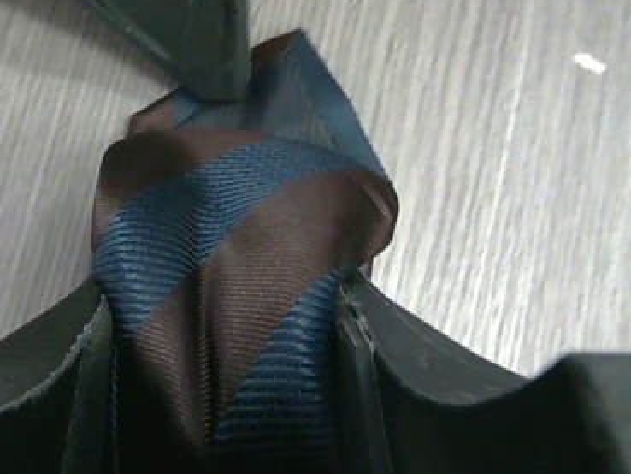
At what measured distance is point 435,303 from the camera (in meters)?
0.173

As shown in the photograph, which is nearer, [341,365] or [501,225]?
[341,365]

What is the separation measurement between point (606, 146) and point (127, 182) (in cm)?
13.2

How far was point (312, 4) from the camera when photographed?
17.4cm

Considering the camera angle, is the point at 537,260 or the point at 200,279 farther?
the point at 537,260

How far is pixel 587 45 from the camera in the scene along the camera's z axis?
18.6cm

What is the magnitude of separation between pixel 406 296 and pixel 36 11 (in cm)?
11.8

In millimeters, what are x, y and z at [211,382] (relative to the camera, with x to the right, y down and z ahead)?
(-15, 21, 97)

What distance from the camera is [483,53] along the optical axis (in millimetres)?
181

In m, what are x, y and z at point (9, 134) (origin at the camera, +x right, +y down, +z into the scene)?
(-0.075, -0.025, 0.158)

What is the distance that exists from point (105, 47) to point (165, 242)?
8.3cm

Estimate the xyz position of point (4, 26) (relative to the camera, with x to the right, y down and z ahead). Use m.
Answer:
(-0.079, -0.053, 0.159)

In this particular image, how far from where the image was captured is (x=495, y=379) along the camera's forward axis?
7.9 centimetres

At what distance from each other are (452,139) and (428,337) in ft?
0.303

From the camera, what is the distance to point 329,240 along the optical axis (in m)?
0.109

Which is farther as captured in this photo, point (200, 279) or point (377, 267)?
point (377, 267)

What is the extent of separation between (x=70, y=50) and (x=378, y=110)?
8.0cm

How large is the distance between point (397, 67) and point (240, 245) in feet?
0.301

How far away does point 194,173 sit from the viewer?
0.112m

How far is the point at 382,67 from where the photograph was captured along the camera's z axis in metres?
0.176

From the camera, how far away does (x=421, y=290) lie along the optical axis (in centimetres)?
17.3
